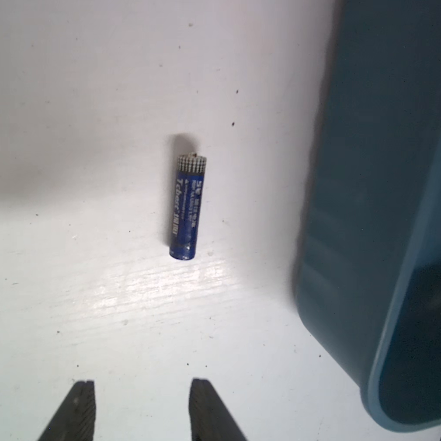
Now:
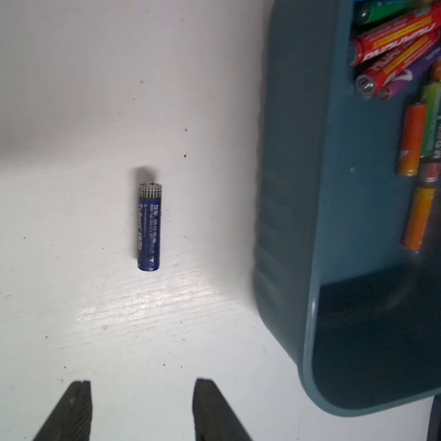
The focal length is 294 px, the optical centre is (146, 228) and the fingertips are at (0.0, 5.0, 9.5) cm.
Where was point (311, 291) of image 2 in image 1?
[394, 298]
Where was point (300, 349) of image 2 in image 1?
[367, 363]
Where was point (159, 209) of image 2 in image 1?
[201, 187]
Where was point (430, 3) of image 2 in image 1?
out of view
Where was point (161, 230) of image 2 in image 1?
[200, 211]
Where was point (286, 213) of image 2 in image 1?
[360, 199]
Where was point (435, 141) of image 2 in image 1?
out of view
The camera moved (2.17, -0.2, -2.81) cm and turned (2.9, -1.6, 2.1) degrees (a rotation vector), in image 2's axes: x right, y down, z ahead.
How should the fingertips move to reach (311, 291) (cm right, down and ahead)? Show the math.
In image 1: (394, 298)
Lens distortion: small
With the camera's turn undone = (394, 298) rotated by (-2.9, 1.6, -2.1) degrees = (415, 306)
Shift in x = 415 - 311 = 104 px
Pixels from centre = 415 - 146 = 269 px
Depth = (focal length * move right - pixels from centre * move ahead) / shift = (294 * 2.17 - 269 * (-2.81)) / 104 = (637.98 - (-755.89)) / 104 = 1393.87 / 104 = 13.4 cm
Right of the camera ≈ 7.6 cm
Down from the camera ≈ 2.7 cm
Offset = (right, down, depth) - fingertips = (7.6, 2.7, 13.4) - (0.0, 5.0, 9.5) = (7.6, -2.3, 3.9) cm
Between the fingers? no
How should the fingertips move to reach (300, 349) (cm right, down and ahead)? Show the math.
In image 1: (367, 363)
Lens distortion: small
With the camera's turn undone = (367, 363) rotated by (-2.9, 1.6, -2.1) degrees = (391, 376)
Shift in x = 391 - 300 = 91 px
Pixels from centre = 391 - 146 = 245 px
Depth = (focal length * move right - pixels from centre * move ahead) / shift = (294 * 2.17 - 245 * (-2.81)) / 91 = (637.98 - (-688.45)) / 91 = 1326.43 / 91 = 14.6 cm
Right of the camera ≈ 7.7 cm
Down from the camera ≈ 5.6 cm
Offset = (right, down, depth) - fingertips = (7.7, 5.6, 14.6) - (0.0, 5.0, 9.5) = (7.7, 0.6, 5.1) cm
Between the fingers? no
